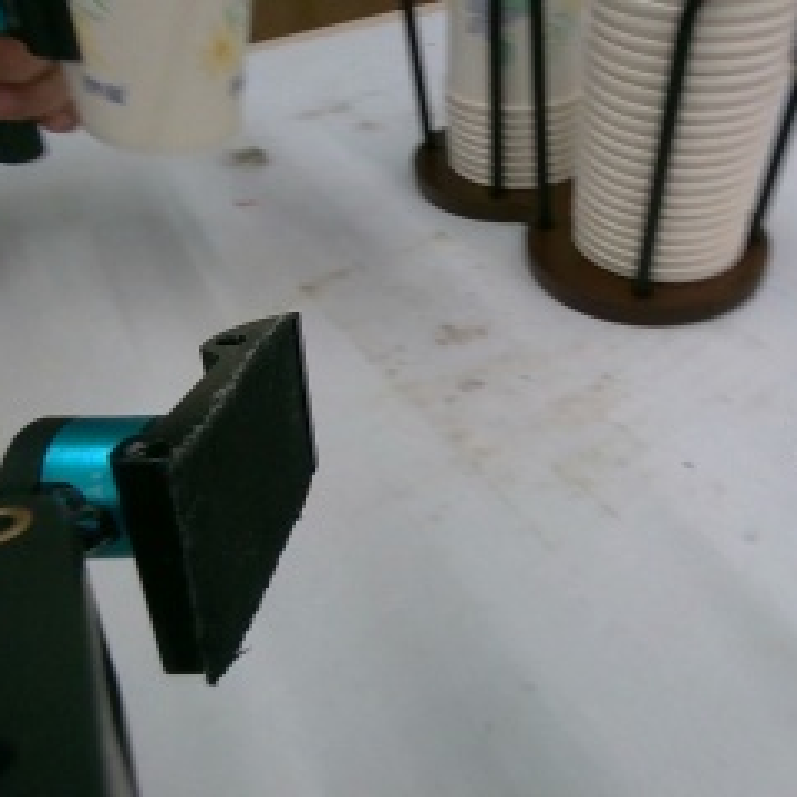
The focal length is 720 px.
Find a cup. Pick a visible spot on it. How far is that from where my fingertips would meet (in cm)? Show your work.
Where the fingertips would meet: pixel (557, 453), depth: about 11.2 cm
Cup: pixel (157, 74), depth: about 22.1 cm
Ahead = object depth - fingertip depth = 22.1 - 11.2 = 10.9 cm
Right of the fingertips: about -11.4 cm
Down from the fingertips: about -10.9 cm
Straight-line distance = sqrt(ahead^2 + right^2 + down^2) = sqrt(10.9^2 + (-11.4)^2 + (-10.9)^2) = 19.2 cm
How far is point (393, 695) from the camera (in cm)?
18.2
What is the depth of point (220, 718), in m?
0.179
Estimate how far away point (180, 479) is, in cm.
7.2
